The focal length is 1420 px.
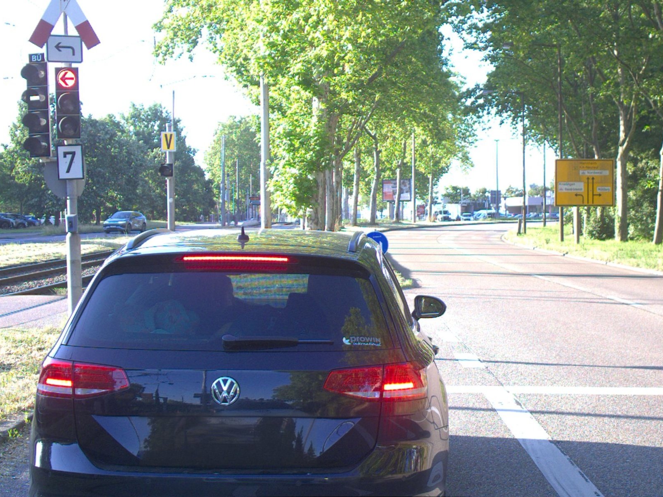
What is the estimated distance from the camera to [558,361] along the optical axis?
49.3 ft

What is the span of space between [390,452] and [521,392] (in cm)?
707

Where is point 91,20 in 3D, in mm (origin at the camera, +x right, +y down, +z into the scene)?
(-2722, -2568, 16152)

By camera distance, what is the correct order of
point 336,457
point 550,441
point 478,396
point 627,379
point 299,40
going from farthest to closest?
point 299,40 > point 627,379 > point 478,396 > point 550,441 > point 336,457

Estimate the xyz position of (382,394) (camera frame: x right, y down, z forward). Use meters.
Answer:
(0.20, 0.56, 5.49)

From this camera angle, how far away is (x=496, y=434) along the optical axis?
10.0 meters

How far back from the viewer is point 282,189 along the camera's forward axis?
41.6m

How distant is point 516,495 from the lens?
7.87 metres

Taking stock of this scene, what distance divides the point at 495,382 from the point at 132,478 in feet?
25.7

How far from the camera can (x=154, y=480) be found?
537 centimetres

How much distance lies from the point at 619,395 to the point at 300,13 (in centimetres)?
2681

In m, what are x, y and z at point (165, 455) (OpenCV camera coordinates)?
(-0.62, 0.77, 5.30)

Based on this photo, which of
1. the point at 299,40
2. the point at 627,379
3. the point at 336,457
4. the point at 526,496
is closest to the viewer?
the point at 336,457

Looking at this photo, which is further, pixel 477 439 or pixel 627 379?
pixel 627 379

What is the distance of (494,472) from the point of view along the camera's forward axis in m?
8.55

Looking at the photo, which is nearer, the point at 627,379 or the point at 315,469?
the point at 315,469

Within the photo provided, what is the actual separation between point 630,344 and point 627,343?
0.12m

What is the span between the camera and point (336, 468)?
5.39m

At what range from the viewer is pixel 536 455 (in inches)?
360

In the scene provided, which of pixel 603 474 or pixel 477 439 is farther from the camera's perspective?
pixel 477 439

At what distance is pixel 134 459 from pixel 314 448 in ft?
2.25

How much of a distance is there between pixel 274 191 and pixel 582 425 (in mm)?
33343

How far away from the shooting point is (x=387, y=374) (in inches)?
216
